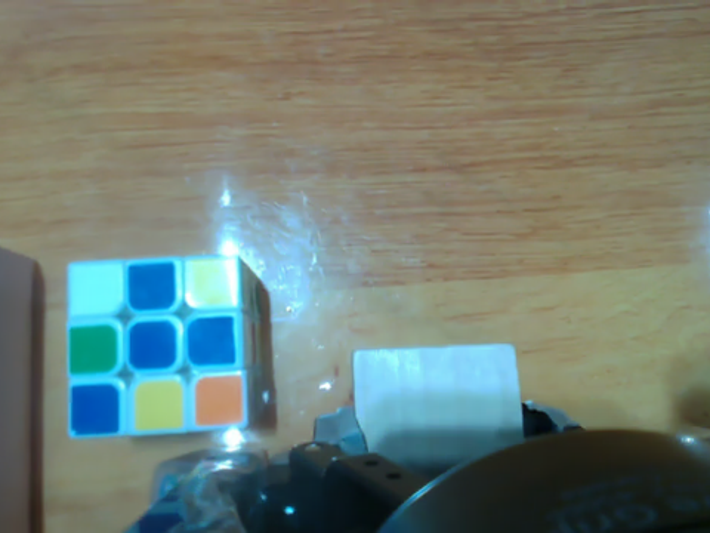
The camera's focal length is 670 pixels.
The real-world distance between pixel (602, 98) and pixel (650, 221) is approximately 2.1 inches.
Pixel (650, 221) has a depth from the camera of 10.9 inches.
Relative to the camera, pixel (130, 438) sits at a depth of 10.1 inches.
distance from pixel (432, 133) to pixel (130, 438) is roughly 6.8 inches
The range from the camera to pixel (5, 120) is 10.8 inches.
The estimated depth of pixel (422, 200) from the camera is 10.8 inches.
The depth of pixel (380, 256) is 10.7 inches.
The depth of pixel (602, 98) is 11.2 inches.
